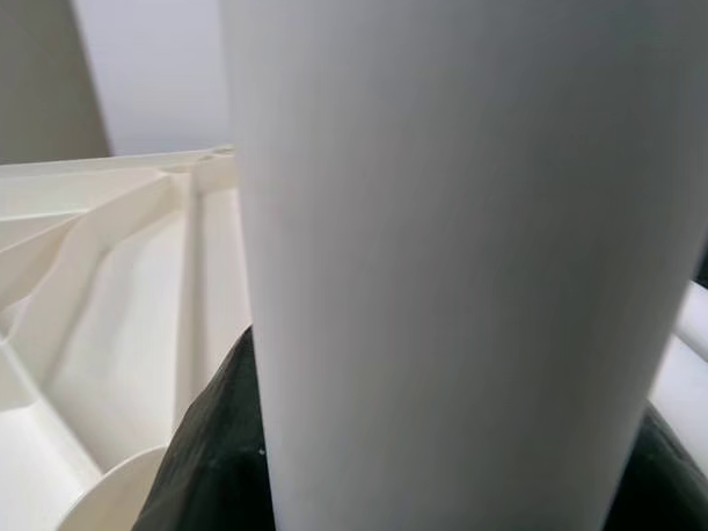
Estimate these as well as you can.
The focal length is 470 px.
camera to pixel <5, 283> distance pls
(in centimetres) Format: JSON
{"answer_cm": 30.1}
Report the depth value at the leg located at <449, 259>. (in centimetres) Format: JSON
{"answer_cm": 4.7}
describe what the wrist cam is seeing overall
A smooth, pale tapered cylinder fills most of the view, with dark gripper parts showing on either side of its lower end. To the left is an off-white molded piece with raised ribs and recessed pockets, and some white rounded shapes are partly visible at the right edge.
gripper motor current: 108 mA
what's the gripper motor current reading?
108 mA
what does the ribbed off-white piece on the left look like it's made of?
It looks like molded plastic.
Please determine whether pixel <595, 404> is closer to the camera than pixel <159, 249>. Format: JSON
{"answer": true}
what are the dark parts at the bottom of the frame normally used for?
gripping and holding objects
